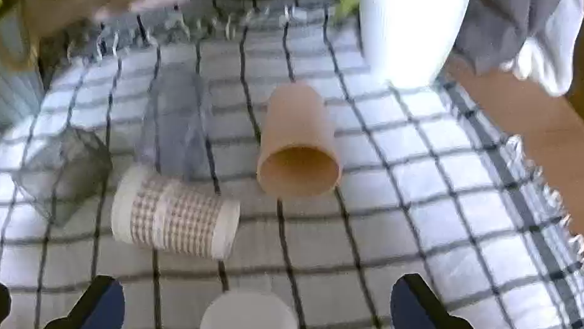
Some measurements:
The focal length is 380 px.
If the white plant pot @ <411, 16> is the target, which direction of camera turn would correct the aim, right or left? right
If the white plant pot @ <411, 16> were knocked straight sideways toward the closer of the photo's left and right edges, which edge would it head for, right or left? right
Would panning the wrist camera slightly right bring the checked cloth @ <438, 195> nearer the image centre? yes
